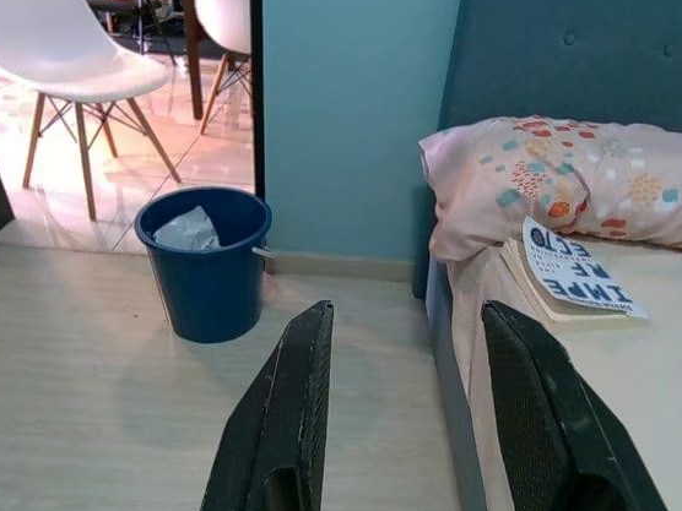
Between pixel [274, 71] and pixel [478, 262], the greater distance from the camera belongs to pixel [274, 71].
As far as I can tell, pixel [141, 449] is 919 mm from the camera.
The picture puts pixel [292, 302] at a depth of 1290 mm.
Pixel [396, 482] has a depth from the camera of 905 mm.
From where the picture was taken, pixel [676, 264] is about 788 mm away.
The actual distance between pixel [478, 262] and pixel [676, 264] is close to 318 mm.
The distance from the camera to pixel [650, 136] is 869 mm.
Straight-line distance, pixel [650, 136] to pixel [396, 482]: 777 mm.
